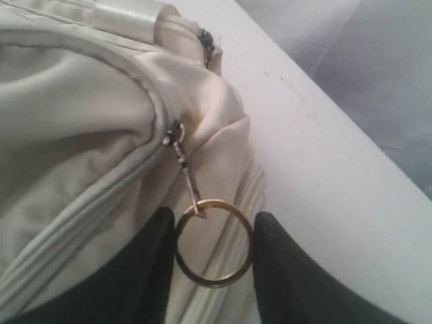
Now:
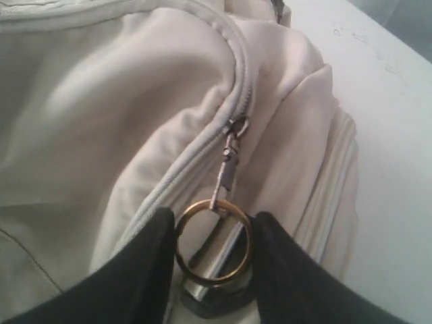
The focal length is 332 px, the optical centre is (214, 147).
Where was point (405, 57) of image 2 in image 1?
[324, 106]
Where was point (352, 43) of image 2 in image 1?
[279, 87]
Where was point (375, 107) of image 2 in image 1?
[294, 150]
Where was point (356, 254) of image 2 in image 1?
hidden
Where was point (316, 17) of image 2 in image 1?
[249, 57]
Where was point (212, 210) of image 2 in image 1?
moved
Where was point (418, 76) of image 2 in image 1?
[334, 125]
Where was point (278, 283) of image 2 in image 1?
on the gripper
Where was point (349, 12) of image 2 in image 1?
[279, 57]
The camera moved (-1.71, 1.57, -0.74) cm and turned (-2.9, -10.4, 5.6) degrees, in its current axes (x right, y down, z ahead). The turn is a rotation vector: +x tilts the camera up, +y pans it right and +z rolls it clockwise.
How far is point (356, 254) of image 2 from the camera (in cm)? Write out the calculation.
Same point in image 1: hidden, so can't triangulate
Estimated depth ~ 31.7 cm
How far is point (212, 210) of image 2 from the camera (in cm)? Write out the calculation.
Same point in image 1: it moved, so can't triangulate
Estimated depth ~ 11.3 cm
